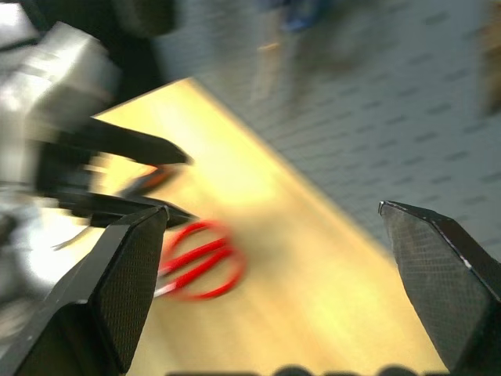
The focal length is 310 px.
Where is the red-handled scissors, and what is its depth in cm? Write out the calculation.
Position in the image: (220, 250)
Edge pixels: (198, 299), (205, 220)
Size in the image = sqrt((205 - 198)**2 + (299 - 220)**2) = 79 px
Actual size ~ 9.2 cm
Depth = focal length * actual size / size in the image = 310 * 9.2 / 79 = 36.1 cm
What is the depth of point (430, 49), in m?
0.18
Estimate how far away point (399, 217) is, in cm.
9.4
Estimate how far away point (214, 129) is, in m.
0.48
